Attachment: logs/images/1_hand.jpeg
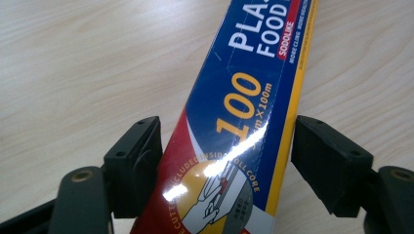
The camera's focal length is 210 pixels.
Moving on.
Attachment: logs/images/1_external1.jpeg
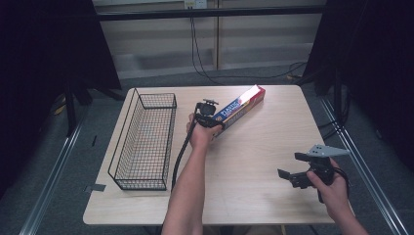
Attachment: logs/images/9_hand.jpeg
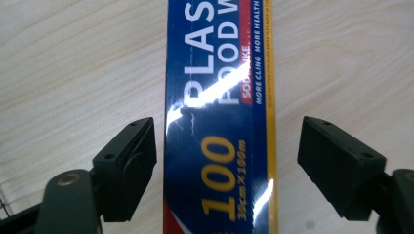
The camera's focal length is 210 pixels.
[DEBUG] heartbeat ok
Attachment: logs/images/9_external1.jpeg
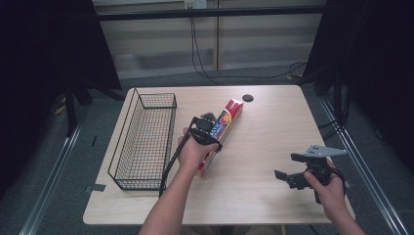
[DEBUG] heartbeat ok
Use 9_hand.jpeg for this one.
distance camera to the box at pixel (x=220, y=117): 9.5 centimetres
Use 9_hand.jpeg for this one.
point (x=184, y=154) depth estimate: 9.3 centimetres
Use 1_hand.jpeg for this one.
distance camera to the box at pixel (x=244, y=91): 10.1 centimetres
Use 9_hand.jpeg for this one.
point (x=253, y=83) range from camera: 9.6 centimetres
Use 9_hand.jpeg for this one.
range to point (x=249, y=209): 9.0 centimetres
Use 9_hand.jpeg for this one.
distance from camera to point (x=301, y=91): 15.5 centimetres
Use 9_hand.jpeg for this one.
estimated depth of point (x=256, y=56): 9.8 centimetres
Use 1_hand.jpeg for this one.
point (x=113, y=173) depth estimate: 6.3 centimetres
